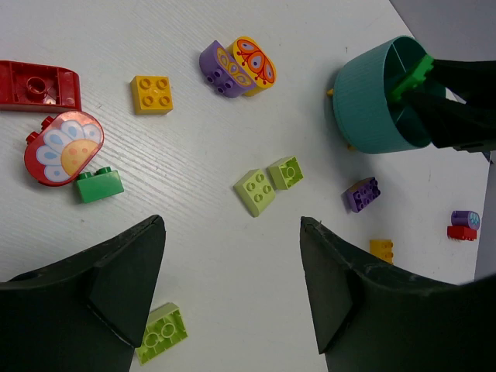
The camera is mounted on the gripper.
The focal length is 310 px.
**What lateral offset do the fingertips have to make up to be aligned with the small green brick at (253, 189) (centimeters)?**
Best guess: 1.7cm right.

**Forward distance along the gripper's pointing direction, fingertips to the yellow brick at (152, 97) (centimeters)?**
15.9cm from the fingertips.

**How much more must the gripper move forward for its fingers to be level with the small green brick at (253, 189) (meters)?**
The small green brick at (253, 189) is 0.131m ahead.

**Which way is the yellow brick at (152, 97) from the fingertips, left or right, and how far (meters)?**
Close to 0.078m left.

